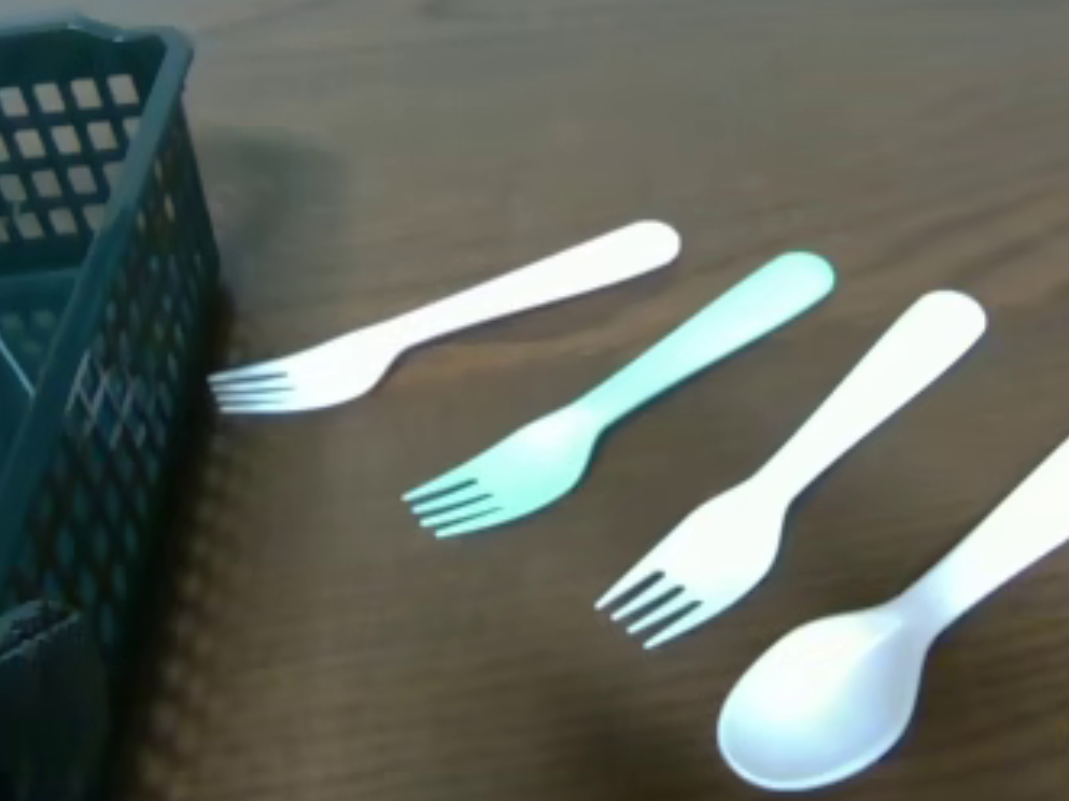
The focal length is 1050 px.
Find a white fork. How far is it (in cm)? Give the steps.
Pixel: (463, 321)
Edge pixels: (219, 410), (678, 244)
Size in the image = √((678 - 219)² + (410 - 244)²) = 488 px
Real size ≈ 16.0 cm
Depth = focal length × real size / size in the image = 1050 × 16.0 / 488 = 34.4 cm
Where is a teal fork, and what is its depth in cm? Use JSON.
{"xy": [624, 395], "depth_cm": 31.4}
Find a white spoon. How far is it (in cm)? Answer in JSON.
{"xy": [931, 608], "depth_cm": 25.4}
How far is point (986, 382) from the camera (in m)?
0.309
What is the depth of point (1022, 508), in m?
0.274
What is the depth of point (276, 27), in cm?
51.2
